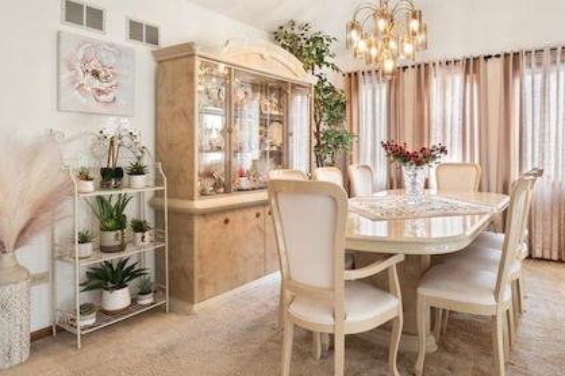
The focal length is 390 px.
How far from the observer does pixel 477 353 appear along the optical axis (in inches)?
87.7

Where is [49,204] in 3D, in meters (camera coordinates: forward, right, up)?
(2.42, -1.35, -0.09)

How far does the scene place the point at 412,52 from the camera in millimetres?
2576

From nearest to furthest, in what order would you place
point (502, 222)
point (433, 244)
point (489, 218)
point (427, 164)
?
point (433, 244) < point (489, 218) < point (427, 164) < point (502, 222)

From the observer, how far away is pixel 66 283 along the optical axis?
2824mm

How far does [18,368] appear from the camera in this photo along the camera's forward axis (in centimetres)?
235

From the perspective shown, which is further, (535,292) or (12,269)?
(535,292)

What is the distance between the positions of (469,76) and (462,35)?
51 centimetres

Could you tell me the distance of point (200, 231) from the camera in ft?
9.88

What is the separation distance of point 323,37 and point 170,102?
2.18 meters

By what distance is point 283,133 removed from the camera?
3975 millimetres

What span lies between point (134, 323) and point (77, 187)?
1.03 m

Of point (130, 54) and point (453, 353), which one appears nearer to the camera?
point (453, 353)

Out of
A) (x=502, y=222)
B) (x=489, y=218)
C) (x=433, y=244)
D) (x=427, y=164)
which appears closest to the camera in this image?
(x=433, y=244)

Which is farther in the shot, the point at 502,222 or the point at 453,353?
the point at 502,222

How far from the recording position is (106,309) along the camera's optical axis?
9.23ft

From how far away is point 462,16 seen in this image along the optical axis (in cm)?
423

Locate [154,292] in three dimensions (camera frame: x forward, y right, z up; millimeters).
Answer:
(3139, -956, -785)

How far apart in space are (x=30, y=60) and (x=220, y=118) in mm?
1327

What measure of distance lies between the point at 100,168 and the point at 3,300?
0.95 meters

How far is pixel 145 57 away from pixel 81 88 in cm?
59

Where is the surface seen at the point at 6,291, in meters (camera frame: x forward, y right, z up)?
(2.35, -1.51, -0.56)

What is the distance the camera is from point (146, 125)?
3177 mm
